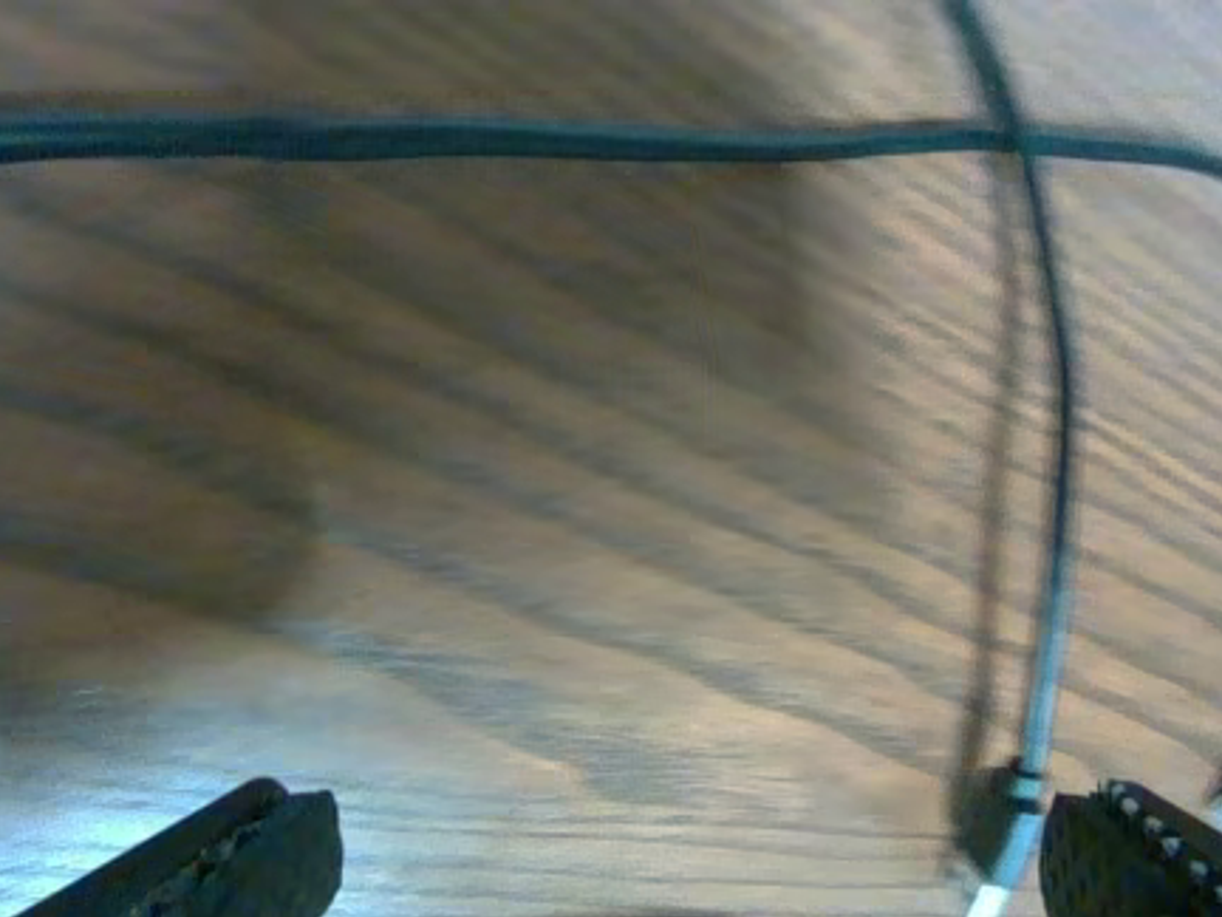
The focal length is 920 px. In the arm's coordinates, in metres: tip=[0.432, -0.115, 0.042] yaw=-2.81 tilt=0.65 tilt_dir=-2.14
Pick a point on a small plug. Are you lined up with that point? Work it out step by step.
Small plug: pixel (1002, 802)
Where the gripper would land if lowered straight down: (519, 712)
Gap right in the picture: about 0.108 m
Gap up in the picture: about -0.034 m
Picture right, in the arm's axes = (cos(yaw), sin(yaw)) = (cos(-2.81), sin(-2.81)) = (-0.946, -0.326)
Picture up, in the arm's axes = (-sin(yaw), cos(yaw)) = (0.326, -0.946)
Move = gap right * picture right + gap up * picture up = 0.108 * (-0.946, -0.326) + (-0.034) * (0.326, -0.946) = (-0.113, -0.003) m
Goal = tip + move = (0.432, -0.115) + (-0.113, -0.003) = (0.319, -0.118) m
Length of the move = sqrt((-0.113)^2 + (-0.003)^2) = 0.113 m
Lined up (within 0.02 m)? 0.113 >= 0.02, so no
